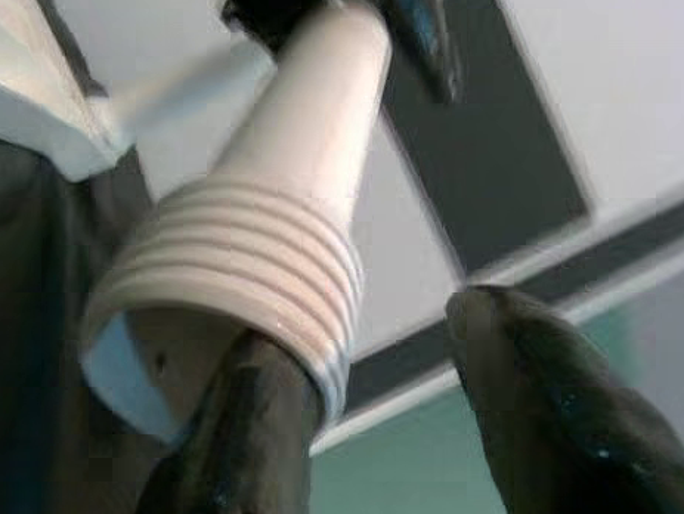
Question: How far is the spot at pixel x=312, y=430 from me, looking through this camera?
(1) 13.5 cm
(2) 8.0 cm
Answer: 2

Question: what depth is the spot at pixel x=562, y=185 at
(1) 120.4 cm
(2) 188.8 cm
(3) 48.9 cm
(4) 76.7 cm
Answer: 4

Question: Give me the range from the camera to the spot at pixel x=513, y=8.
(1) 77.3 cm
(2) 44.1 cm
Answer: 1

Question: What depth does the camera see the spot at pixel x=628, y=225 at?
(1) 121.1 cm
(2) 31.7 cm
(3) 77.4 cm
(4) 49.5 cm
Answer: 3

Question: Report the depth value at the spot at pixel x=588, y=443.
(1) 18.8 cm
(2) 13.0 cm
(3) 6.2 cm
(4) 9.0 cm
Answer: 3

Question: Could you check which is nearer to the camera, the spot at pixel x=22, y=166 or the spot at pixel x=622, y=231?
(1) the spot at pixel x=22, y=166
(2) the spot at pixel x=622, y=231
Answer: 1

